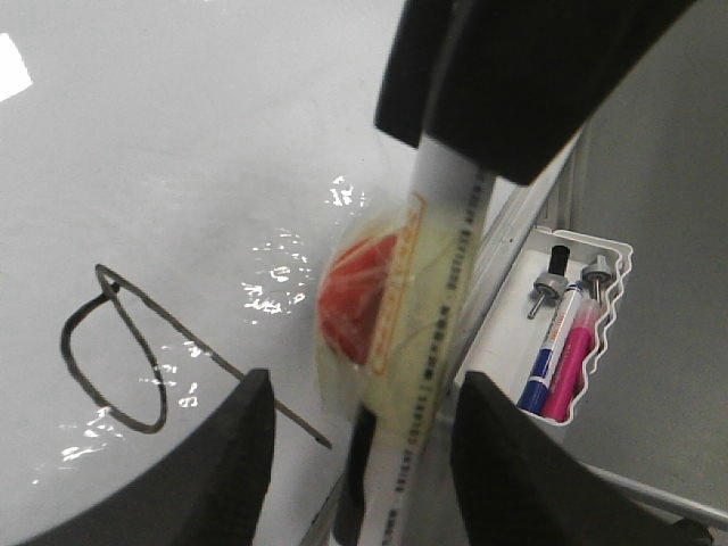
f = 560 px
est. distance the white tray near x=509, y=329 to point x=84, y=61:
38 centimeters
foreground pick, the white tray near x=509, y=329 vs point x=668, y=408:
The white tray near x=509, y=329
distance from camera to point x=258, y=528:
18 centimeters
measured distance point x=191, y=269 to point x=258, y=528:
9 centimeters
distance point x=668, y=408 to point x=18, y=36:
134 centimeters
